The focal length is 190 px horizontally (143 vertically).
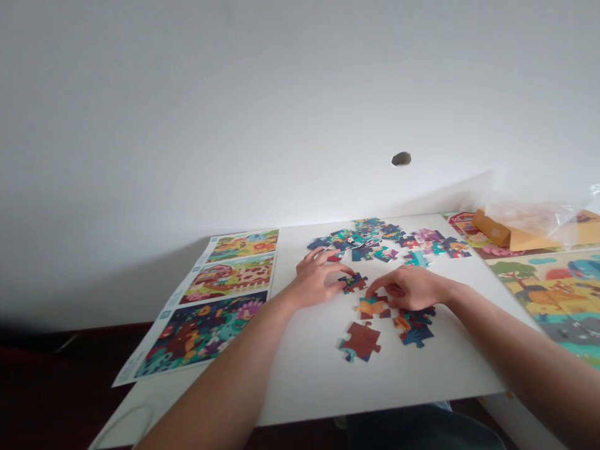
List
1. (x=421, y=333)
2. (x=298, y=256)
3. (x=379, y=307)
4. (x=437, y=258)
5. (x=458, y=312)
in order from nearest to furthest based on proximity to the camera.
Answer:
(x=458, y=312) → (x=421, y=333) → (x=379, y=307) → (x=437, y=258) → (x=298, y=256)

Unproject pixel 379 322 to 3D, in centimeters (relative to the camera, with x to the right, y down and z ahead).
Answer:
(11.7, 19.7, 27.7)

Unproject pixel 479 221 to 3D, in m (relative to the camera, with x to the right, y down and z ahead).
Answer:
(0.424, -0.010, 0.362)

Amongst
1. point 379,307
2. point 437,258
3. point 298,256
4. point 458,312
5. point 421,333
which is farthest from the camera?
point 298,256

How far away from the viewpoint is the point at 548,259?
0.807 ft

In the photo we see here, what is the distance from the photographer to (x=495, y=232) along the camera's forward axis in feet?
1.033

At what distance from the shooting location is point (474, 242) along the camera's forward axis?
0.339 m

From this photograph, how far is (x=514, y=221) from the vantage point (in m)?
0.270

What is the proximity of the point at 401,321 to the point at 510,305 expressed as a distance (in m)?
0.178

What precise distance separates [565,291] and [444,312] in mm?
211

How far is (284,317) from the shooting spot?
0.986ft

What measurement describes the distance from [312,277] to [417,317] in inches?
7.22

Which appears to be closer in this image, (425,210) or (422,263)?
(422,263)

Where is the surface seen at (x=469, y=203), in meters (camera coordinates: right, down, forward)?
(0.444, -0.078, 0.410)

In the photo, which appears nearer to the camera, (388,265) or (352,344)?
(352,344)

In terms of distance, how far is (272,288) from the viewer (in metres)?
0.404

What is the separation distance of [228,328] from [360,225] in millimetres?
365

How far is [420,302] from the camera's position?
9.20 inches

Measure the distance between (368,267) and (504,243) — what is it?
29.3cm

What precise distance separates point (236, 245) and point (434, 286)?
472mm

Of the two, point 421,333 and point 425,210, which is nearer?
point 421,333

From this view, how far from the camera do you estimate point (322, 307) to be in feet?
1.089

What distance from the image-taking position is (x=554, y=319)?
0.589 ft
